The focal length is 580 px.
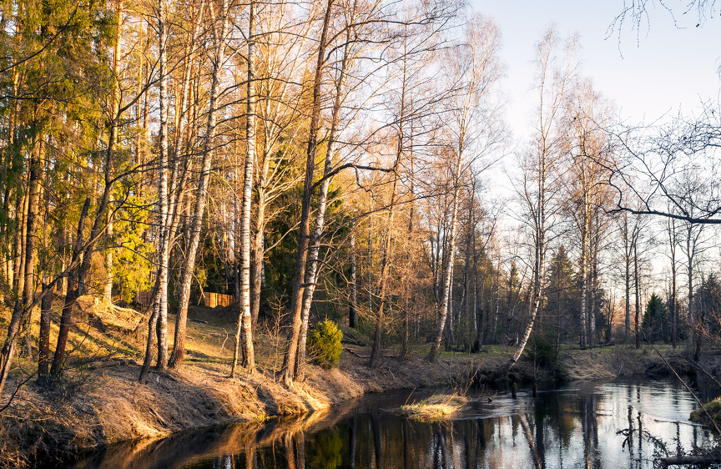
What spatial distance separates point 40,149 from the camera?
12.3m

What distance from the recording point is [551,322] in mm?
27792

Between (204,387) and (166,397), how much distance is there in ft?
4.30

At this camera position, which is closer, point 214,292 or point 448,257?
point 448,257

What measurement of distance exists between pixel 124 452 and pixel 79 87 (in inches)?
281

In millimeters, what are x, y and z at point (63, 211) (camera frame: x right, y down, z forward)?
(-6893, -526, 13299)

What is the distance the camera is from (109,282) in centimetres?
1589

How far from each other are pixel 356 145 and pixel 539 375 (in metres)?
15.4

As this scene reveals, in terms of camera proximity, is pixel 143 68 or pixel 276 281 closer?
pixel 143 68

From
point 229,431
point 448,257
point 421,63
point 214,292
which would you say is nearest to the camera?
point 229,431

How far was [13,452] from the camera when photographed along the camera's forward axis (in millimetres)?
8203

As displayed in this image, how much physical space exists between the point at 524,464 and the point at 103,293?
1411 centimetres

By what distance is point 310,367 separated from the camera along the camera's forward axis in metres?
17.7

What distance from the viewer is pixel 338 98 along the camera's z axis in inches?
587

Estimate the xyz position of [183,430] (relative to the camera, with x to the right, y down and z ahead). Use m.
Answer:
(-3.58, 3.95, 11.41)

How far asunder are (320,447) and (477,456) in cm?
281

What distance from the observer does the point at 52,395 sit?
384 inches

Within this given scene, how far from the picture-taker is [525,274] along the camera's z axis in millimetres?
27554

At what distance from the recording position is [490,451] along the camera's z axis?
34.4ft

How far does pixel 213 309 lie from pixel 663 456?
22.9 m

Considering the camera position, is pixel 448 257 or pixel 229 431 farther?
pixel 448 257

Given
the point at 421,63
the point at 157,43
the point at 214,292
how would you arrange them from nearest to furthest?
1. the point at 157,43
2. the point at 421,63
3. the point at 214,292

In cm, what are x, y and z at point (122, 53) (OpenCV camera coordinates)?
(-687, -519, 1688)
